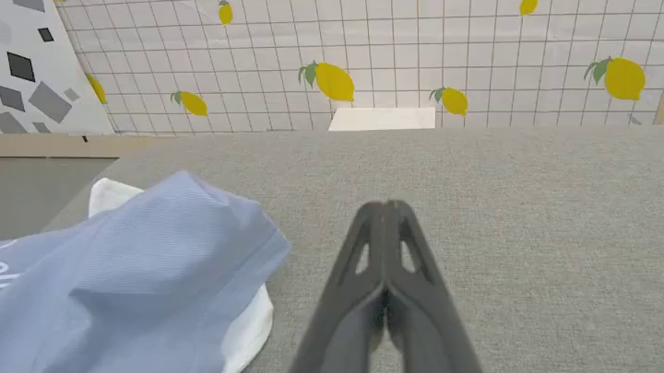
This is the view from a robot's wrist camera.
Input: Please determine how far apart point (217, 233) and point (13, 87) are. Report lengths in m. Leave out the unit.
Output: 1.228
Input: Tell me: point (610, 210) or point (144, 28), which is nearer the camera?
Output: point (610, 210)
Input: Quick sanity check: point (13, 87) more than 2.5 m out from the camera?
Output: No.
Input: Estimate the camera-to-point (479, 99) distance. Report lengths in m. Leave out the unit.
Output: 0.935
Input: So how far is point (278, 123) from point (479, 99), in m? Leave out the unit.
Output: 0.460
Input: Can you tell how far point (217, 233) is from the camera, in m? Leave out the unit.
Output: 0.213
